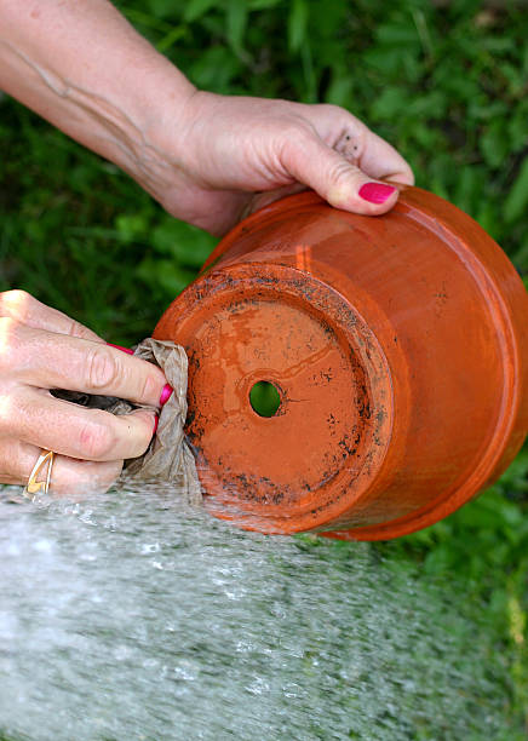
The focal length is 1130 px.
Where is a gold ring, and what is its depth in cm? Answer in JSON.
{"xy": [35, 472], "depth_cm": 49.9}
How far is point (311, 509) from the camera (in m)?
0.50
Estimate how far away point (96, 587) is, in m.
0.54
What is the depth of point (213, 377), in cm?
51.2
